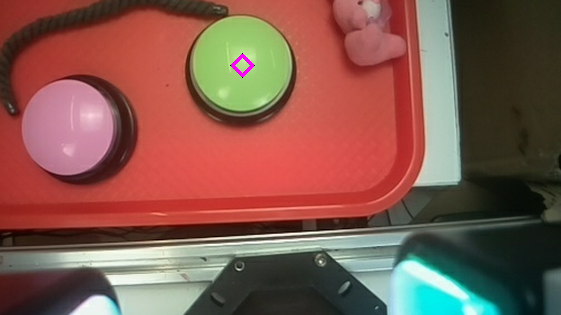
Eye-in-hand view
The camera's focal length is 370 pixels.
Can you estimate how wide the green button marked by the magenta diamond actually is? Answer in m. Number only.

0.084

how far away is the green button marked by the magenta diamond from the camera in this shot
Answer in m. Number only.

0.282

